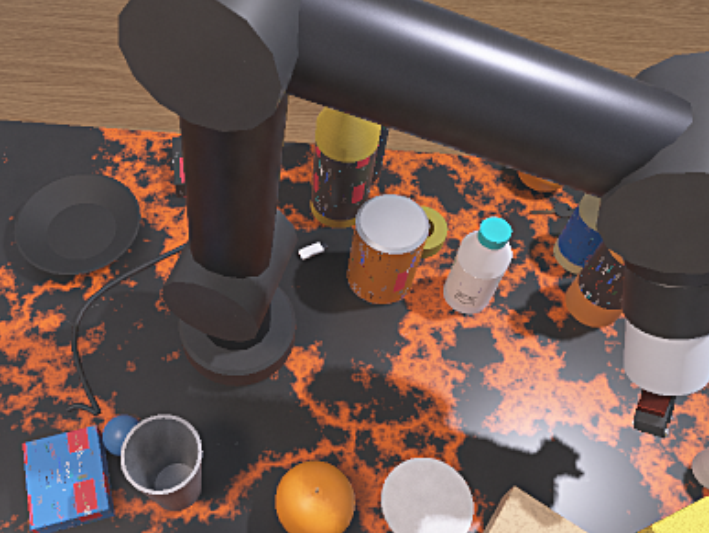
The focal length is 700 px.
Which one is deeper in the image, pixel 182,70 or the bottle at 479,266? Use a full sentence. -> Of the bottle at 479,266 and pixel 182,70, the one sitting further away is the bottle at 479,266.
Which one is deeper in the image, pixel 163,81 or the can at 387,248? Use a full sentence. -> Of the can at 387,248 and pixel 163,81, the one sitting further away is the can at 387,248.
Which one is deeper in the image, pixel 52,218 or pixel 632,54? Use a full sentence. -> Of pixel 632,54 and pixel 52,218, the one sitting further away is pixel 632,54.
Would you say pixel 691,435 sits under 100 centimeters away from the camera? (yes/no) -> Yes.
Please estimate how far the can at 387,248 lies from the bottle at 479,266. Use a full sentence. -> The can at 387,248 and the bottle at 479,266 are 9.5 centimeters apart.
